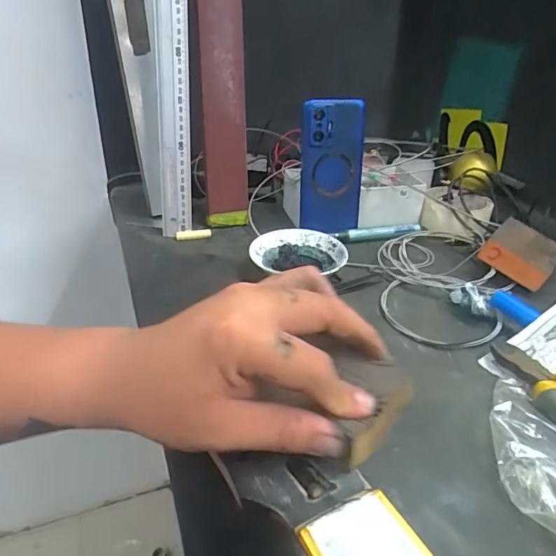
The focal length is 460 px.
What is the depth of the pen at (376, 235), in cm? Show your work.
Edge pixels: (333, 237), (420, 230)
Actual span across the view ≈ 11.1 cm
Span in the image = √((420 - 333)² + (237 - 230)²) = 87 px
Distance from the camera = focal length × actual span / span in the image = 460 × 11.1 / 87 = 58.7 cm
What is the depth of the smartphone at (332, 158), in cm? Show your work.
Edge pixels: (333, 99), (330, 233)
Actual span across the view ≈ 16.5 cm
Span in the image = √((333 - 330)² + (233 - 99)²) = 134 px
Distance from the camera = focal length × actual span / span in the image = 460 × 16.5 / 134 = 56.6 cm
